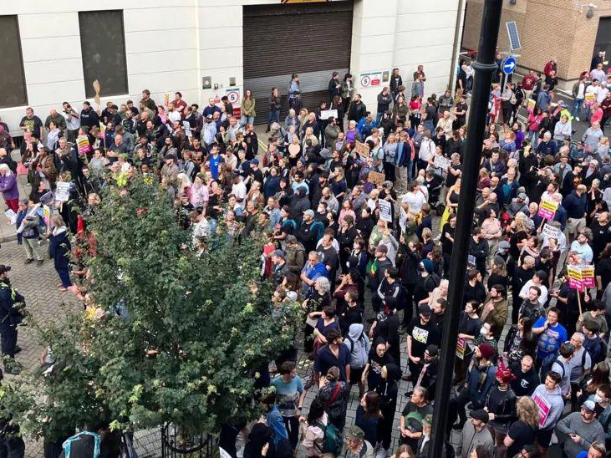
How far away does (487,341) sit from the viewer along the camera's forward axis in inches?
386

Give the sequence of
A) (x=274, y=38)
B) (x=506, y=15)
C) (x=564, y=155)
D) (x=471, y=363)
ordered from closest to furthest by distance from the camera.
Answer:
(x=471, y=363) → (x=564, y=155) → (x=274, y=38) → (x=506, y=15)

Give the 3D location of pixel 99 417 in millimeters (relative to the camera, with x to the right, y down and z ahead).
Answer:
(-2207, 2025, 7746)

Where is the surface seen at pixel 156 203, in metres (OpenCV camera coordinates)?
(-1.85, -0.32, 8.94)

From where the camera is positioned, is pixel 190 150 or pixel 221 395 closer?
pixel 221 395

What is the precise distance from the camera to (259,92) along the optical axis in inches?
933

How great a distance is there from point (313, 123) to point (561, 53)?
13.5m

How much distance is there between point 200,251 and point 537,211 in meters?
7.42

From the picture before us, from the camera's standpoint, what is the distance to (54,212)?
14262mm

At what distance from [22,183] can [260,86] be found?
27.5ft

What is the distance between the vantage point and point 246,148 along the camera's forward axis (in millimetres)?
17307

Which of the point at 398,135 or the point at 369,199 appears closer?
the point at 369,199

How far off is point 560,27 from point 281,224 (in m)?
19.4

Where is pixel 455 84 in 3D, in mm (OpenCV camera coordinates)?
(5656, -5449, 26913)

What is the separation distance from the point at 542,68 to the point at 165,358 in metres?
25.5

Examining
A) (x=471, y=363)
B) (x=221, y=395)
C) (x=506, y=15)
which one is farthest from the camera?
(x=506, y=15)

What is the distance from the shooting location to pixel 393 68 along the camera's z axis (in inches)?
983

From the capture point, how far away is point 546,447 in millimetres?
8849

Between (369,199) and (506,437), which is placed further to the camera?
(369,199)

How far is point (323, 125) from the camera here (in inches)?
806

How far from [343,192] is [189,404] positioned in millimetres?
8193

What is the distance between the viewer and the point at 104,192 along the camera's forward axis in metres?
10.6

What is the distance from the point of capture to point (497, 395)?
28.1 ft
